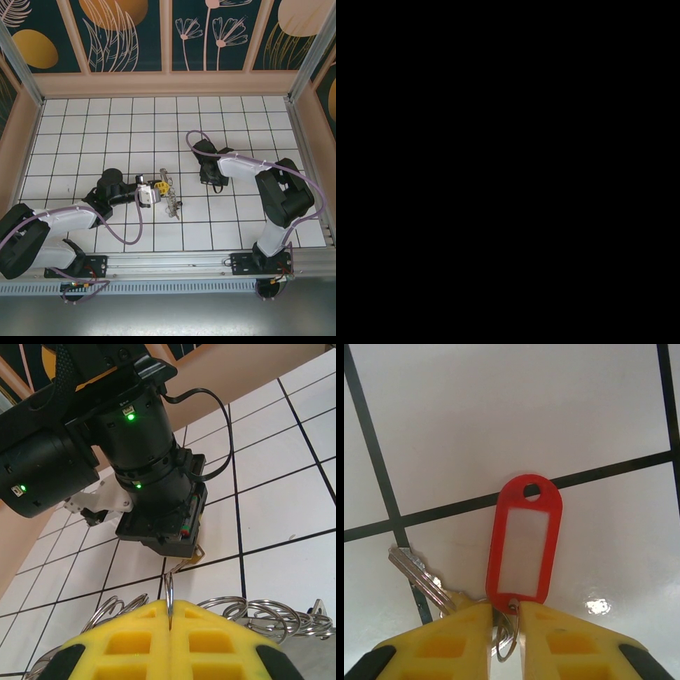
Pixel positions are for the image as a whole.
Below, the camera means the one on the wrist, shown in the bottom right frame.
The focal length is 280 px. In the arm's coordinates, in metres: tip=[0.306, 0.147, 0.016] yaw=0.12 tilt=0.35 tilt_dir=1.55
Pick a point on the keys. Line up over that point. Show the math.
Keys: at (426, 585)
Going straight down, the gripper lands at: (504, 608)
Error right in the image: about -0.028 m
Error up in the image: about 0.009 m
Image right, in the arm's axes = (cos(yaw), sin(yaw)) = (cos(0.12), sin(0.12)) = (0.993, 0.120)
Image up, in the arm's axes = (-sin(yaw), cos(yaw)) = (-0.120, 0.993)
Move = error right * image right + error up * image up = -0.028 * (0.993, 0.120) + 0.009 * (-0.120, 0.993) = (-0.029, 0.006) m
Goal = tip + move = (0.306, 0.147) + (-0.029, 0.006) = (0.277, 0.153) m
Distance to move = sqrt((-0.029)^2 + 0.006^2) = 0.030 m
Already lined up (within 0.02 m)? 0.030 >= 0.02, so no
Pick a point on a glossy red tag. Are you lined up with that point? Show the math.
Glossy red tag: at (522, 547)
Going straight down, the gripper lands at: (504, 608)
Error right in the image: about 0.007 m
Error up in the image: about 0.022 m
Image right, in the arm's axes = (cos(yaw), sin(yaw)) = (cos(0.12), sin(0.12)) = (0.993, 0.120)
Image up, in the arm's axes = (-sin(yaw), cos(yaw)) = (-0.120, 0.993)
Move = error right * image right + error up * image up = 0.007 * (0.993, 0.120) + 0.022 * (-0.120, 0.993) = (0.004, 0.023) m
Goal = tip + move = (0.306, 0.147) + (0.004, 0.023) = (0.310, 0.170) m
Distance to move = sqrt(0.004^2 + 0.023^2) = 0.023 m
Lined up (within 0.02 m)? 0.023 >= 0.02, so no
